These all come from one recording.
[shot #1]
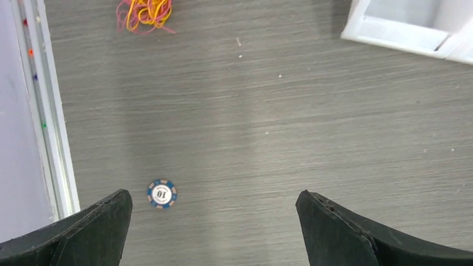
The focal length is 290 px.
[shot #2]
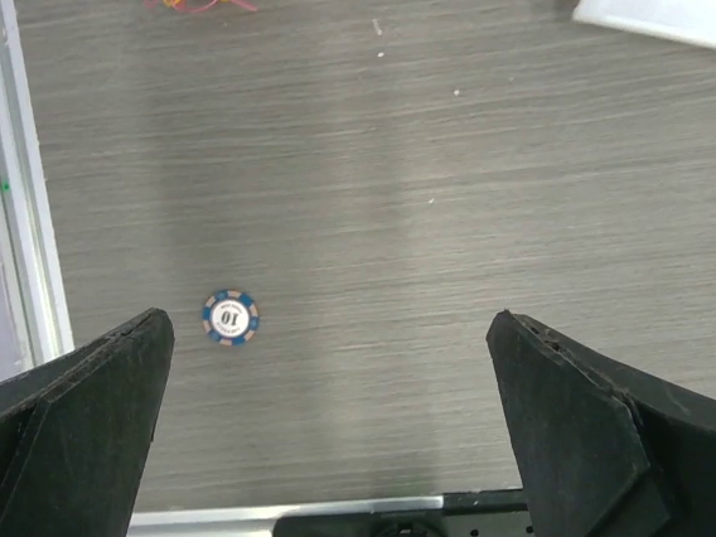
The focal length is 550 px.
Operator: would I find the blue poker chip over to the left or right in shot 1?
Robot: left
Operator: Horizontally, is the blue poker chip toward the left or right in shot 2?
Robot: left
